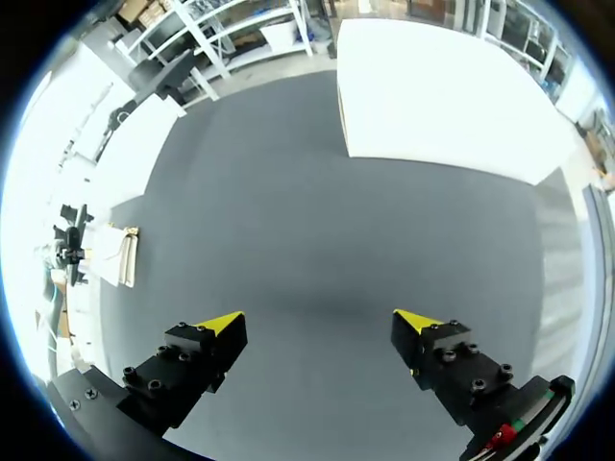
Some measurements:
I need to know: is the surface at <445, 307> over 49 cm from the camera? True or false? false
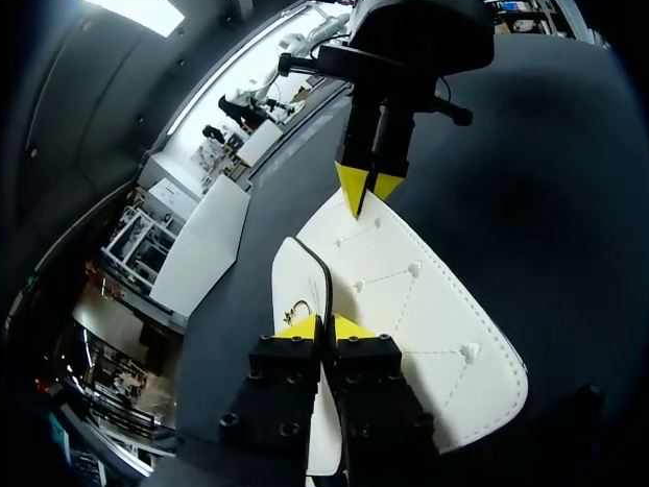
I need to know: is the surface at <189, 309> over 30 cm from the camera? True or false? true
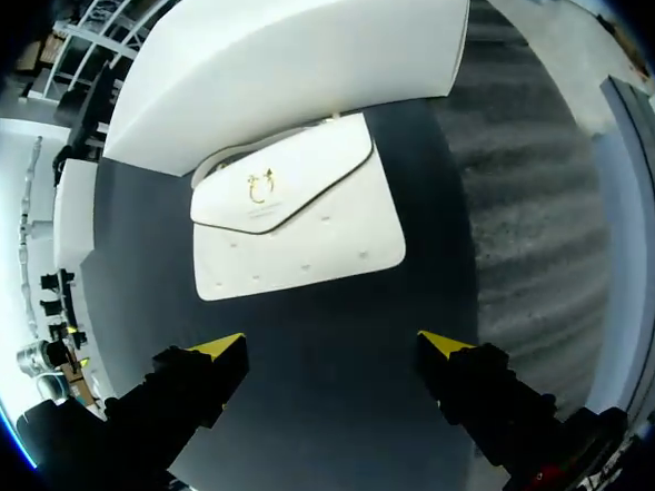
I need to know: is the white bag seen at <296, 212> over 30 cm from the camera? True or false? false
